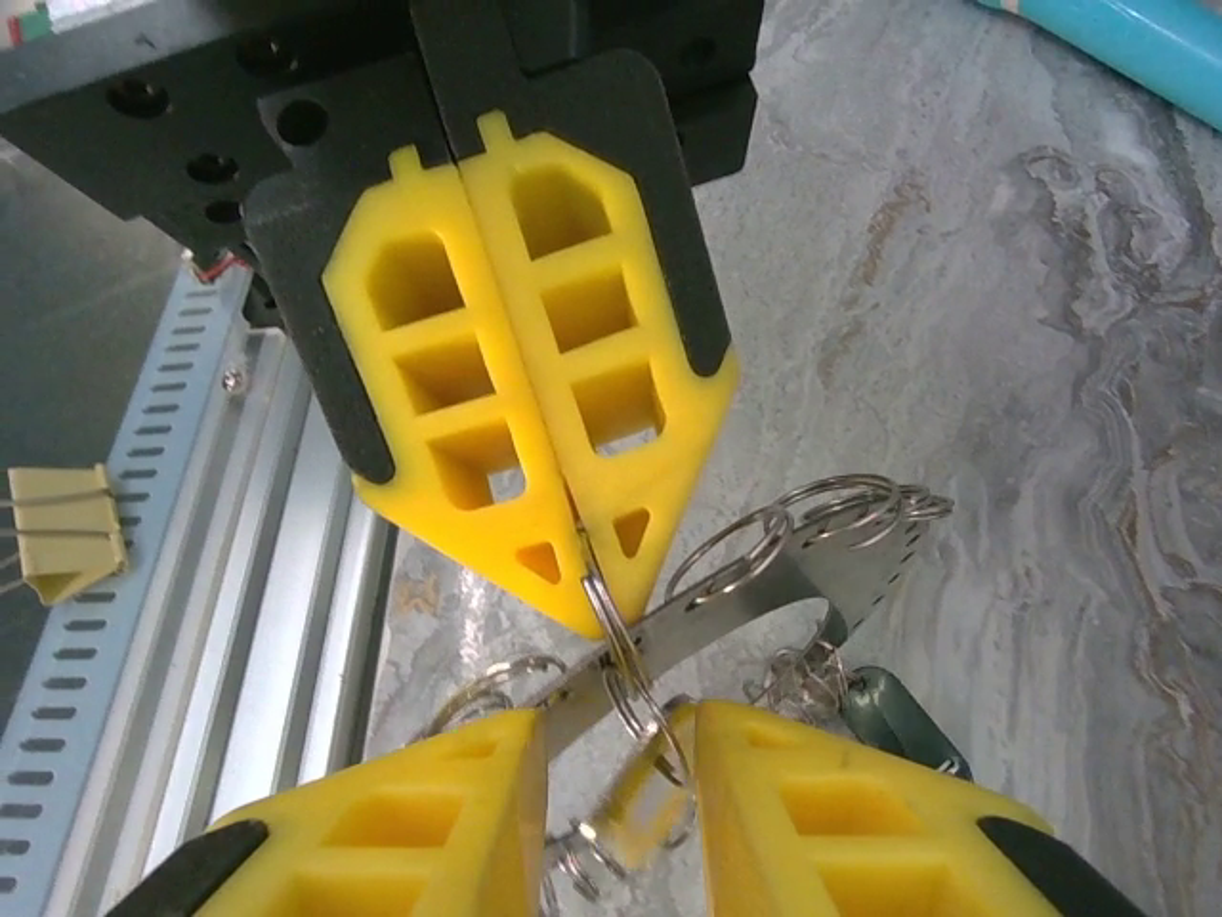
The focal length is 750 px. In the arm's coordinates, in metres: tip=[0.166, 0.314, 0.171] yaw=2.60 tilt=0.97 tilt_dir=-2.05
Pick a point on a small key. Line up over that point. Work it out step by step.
Small key: pixel (881, 711)
Where the gripper would land: (671, 826)
Offset right in the picture ≈ 0.065 m
Offset up in the picture ≈ 0.028 m
Picture right, in the arm's axes = (cos(yaw), sin(yaw)) = (cos(2.60), sin(2.60)) = (-0.857, 0.516)
Picture up, in the arm's axes = (-sin(yaw), cos(yaw)) = (-0.516, -0.857)
Move = offset right · picture right + offset up · picture up = 0.065 · (-0.857, 0.516) + 0.028 · (-0.516, -0.857) = (-0.070, 0.010) m
Goal = tip + move = (0.166, 0.314) + (-0.070, 0.010) = (0.096, 0.324) m
Distance to move = √((-0.070)² + 0.010²) = 0.071 m
Lined up already (within 0.02 m)? 0.071 ≥ 0.02, so no
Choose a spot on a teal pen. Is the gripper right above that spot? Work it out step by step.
Teal pen: pixel (1165, 42)
Where the gripper would land: (671, 826)
Offset right in the picture ≈ 0.226 m
Offset up in the picture ≈ 0.291 m
Picture right, in the arm's axes = (cos(yaw), sin(yaw)) = (cos(2.60), sin(2.60)) = (-0.857, 0.516)
Picture up, in the arm's axes = (-sin(yaw), cos(yaw)) = (-0.516, -0.857)
Move = offset right · picture right + offset up · picture up = 0.226 · (-0.857, 0.516) + 0.291 · (-0.516, -0.857) = (-0.344, -0.133) m
Goal = tip + move = (0.166, 0.314) + (-0.344, -0.133) = (-0.178, 0.181) m
Distance to move = √((-0.344)² + (-0.133)²) = 0.369 m
Lined up (within 0.02 m)? 0.369 ≥ 0.02, so no
